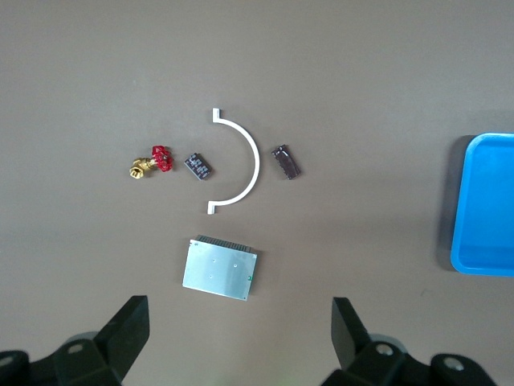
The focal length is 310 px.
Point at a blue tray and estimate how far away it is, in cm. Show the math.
Position in the image: (463, 201)
Edges: (481, 134), (481, 275)
Span in the image = 275 - 134 = 141 px
Actual span: about 26.4 cm
Distance = focal length * actual span / span in the image = 310 * 26.4 / 141 = 58.0 cm
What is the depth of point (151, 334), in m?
0.67
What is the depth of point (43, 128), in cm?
60.4
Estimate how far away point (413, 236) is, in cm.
61.1
